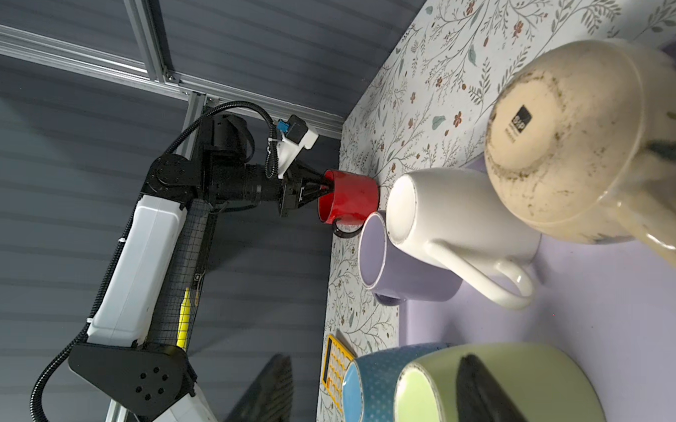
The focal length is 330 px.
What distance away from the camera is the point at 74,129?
794 millimetres

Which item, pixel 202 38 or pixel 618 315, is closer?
pixel 618 315

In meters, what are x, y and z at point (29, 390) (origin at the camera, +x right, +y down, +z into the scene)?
(-0.549, 0.300, 0.699)

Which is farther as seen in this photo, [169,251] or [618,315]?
[169,251]

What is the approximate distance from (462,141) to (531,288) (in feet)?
0.596

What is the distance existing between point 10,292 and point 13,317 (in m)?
0.044

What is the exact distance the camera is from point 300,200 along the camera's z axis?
58.3 cm

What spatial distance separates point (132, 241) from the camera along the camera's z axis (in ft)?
1.592

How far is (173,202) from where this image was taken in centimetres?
51.1

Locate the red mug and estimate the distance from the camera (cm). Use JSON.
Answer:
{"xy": [351, 197], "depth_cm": 56.8}

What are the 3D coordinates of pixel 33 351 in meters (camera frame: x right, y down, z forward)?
(-0.557, 0.240, 0.710)

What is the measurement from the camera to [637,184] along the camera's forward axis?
0.125 metres

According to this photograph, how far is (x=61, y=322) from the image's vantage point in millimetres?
728

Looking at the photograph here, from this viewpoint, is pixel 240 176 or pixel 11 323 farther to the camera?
pixel 11 323

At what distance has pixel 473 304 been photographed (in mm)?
309

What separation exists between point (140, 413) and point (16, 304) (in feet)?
1.487

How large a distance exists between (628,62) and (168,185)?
1.769 ft

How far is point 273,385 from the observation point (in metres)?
0.085
